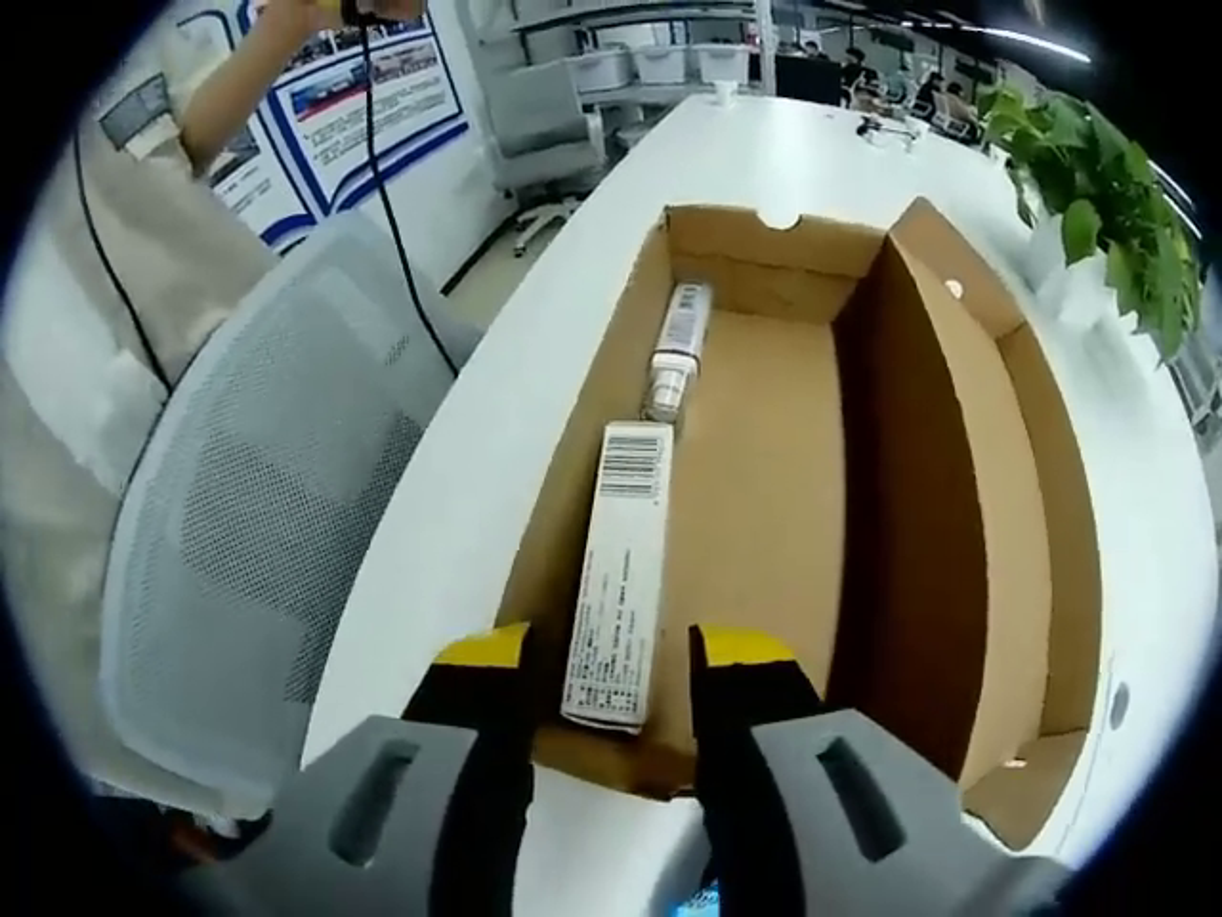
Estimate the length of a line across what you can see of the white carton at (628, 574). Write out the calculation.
True size ≈ 2.8 cm
Edge pixels: (582, 569), (662, 579)
Size in the image = √((662 - 582)² + (579 - 569)²) = 81 px
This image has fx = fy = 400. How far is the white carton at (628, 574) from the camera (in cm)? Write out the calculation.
Distance = focal length · true size / size in the image = 400 · 2.8 / 81 = 13.8 cm
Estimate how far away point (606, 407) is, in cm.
17.9
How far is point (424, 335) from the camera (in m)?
0.290
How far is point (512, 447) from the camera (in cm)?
25.3
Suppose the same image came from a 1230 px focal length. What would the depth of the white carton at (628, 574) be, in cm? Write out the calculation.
Distance = focal length · true size / size in the image = 1230 · 2.8 / 81 = 42.5 cm
